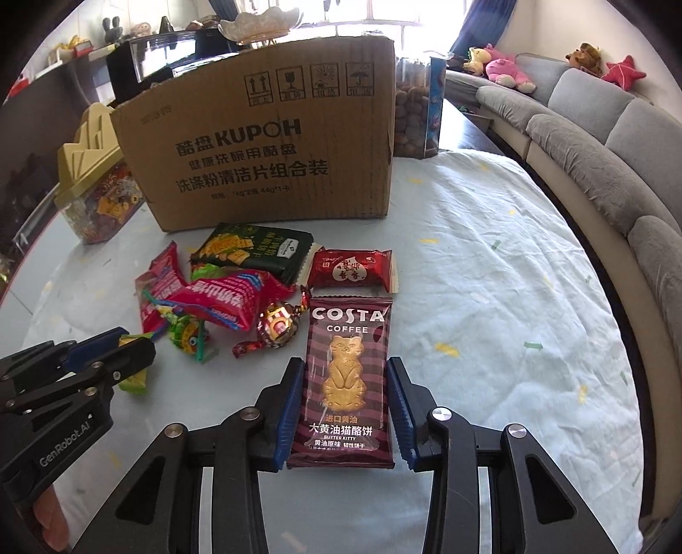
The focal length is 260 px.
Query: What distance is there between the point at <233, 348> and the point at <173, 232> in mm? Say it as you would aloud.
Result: one hundred seventy-five millimetres
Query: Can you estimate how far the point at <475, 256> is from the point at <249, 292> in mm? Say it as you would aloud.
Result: one hundred sixty-four millimetres
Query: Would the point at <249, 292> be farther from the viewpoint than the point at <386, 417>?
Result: yes
